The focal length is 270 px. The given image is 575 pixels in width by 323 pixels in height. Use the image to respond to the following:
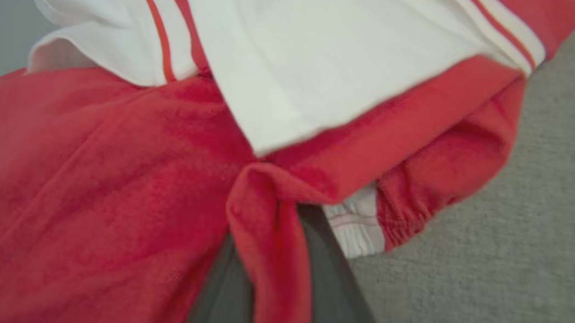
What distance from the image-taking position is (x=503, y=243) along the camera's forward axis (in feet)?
0.29

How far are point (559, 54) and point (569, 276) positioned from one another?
0.304ft

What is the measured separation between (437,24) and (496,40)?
24 millimetres

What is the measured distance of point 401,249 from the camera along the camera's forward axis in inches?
3.67

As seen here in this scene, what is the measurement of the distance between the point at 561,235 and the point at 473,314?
0.04 metres

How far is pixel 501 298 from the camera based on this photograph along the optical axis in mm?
84

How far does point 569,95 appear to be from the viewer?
0.11 metres

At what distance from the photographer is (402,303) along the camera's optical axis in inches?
3.43

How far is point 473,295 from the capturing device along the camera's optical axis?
85mm

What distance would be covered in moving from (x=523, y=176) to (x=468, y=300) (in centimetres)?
5.0

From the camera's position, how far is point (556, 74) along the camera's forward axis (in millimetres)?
111

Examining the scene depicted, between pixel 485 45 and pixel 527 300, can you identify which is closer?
pixel 527 300

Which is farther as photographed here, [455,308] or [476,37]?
[476,37]

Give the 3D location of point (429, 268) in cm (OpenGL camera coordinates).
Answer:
(4.9, -3.7, -9.0)

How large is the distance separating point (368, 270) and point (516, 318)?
1.87 inches

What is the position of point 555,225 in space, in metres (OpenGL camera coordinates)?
(0.092, -0.022, -0.090)

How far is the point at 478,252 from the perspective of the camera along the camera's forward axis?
9.0 cm

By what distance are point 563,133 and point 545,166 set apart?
0.02 meters

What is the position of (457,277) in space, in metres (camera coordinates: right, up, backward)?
(0.057, -0.039, -0.088)

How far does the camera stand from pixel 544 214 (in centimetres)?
9.1
